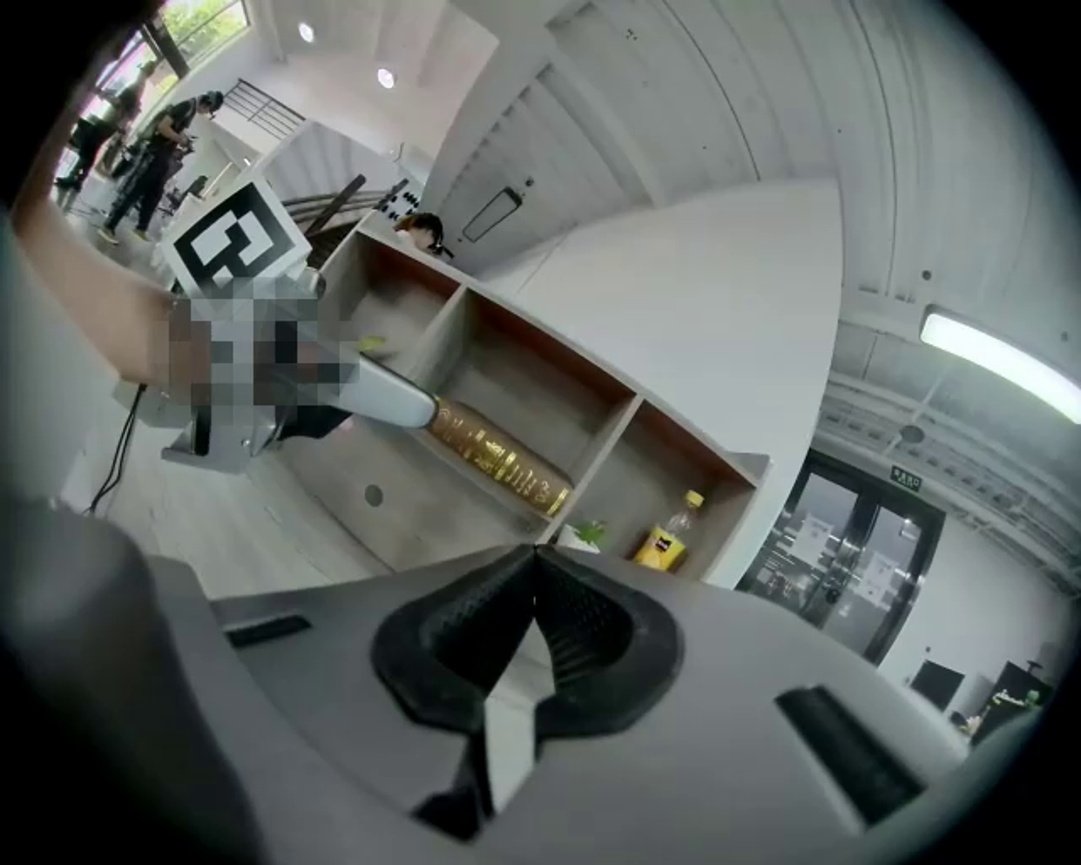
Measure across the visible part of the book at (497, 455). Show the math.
Real span ≈ 5.5 cm
Edge pixels: (484, 474), (510, 438)
Span in pixels = √((510 − 484)² + (474 − 438)²) = 44 px
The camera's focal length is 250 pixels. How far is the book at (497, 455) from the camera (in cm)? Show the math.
Distance = focal length × real span / span in pixels = 250 × 5.5 / 44 = 31.2 cm
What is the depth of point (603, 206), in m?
1.603
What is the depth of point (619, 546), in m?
0.450
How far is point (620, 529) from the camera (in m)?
0.454
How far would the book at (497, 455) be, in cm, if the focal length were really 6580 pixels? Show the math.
Distance = focal length × real span / span in pixels = 6580 × 5.5 / 44 = 822.5 cm
